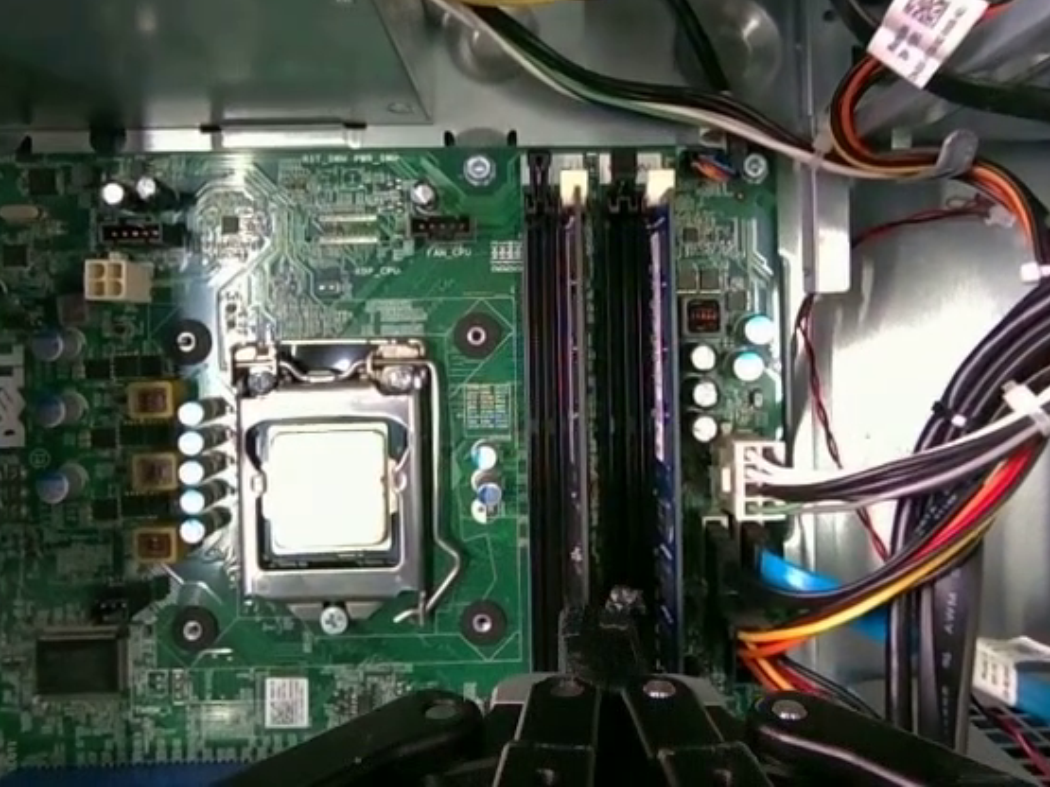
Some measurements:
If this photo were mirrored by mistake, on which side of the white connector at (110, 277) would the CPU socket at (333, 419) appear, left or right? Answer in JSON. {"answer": "left"}
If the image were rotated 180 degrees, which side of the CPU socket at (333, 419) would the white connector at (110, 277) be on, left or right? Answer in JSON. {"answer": "right"}
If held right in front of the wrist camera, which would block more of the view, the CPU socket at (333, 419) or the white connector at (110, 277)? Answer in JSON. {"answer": "the CPU socket"}
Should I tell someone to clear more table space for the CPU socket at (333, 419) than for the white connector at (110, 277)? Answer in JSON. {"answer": "yes"}
